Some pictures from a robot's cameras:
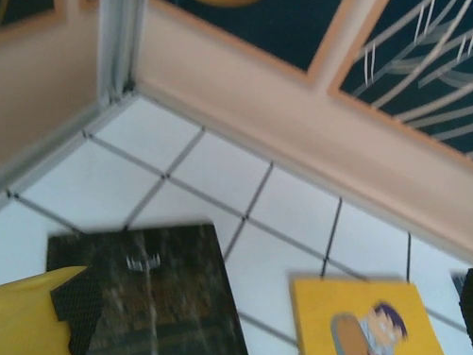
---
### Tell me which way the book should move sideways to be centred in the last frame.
left

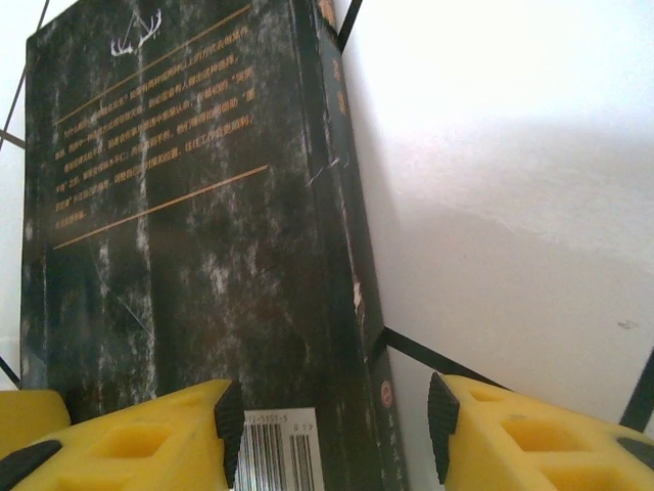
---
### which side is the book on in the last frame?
left

